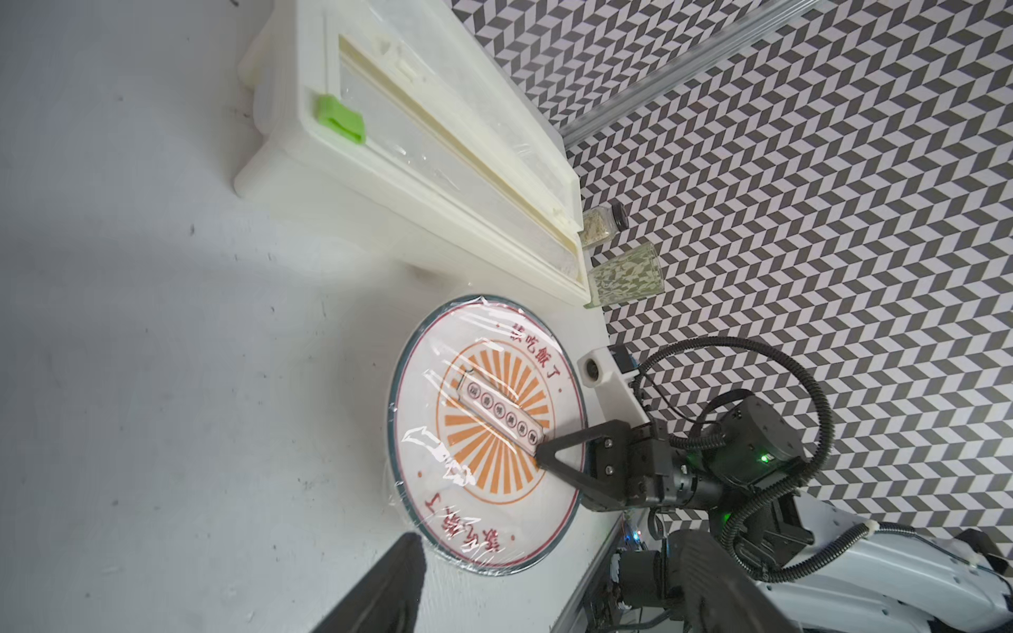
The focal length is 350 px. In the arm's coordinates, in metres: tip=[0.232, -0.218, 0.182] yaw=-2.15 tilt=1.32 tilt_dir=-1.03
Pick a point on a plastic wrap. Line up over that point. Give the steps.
Plastic wrap: at (483, 390)
Going straight down, the gripper lands at: (222, 550)
Offset right in the picture ≈ 0.100 m
Offset up in the picture ≈ 0.098 m
Picture right, in the arm's axes = (cos(yaw), sin(yaw)) = (cos(-2.15), sin(-2.15)) = (-0.547, -0.837)
Picture up, in the arm's axes = (-sin(yaw), cos(yaw)) = (0.837, -0.547)
Move = offset right * picture right + offset up * picture up = 0.100 * (-0.547, -0.837) + 0.098 * (0.837, -0.547) = (0.027, -0.137) m
Goal = tip + move = (0.232, -0.218) + (0.027, -0.137) = (0.259, -0.355) m
Length of the move = sqrt(0.027^2 + (-0.137)^2) = 0.140 m
Lined up before moving (within 0.02 m)? 0.140 >= 0.02, so no
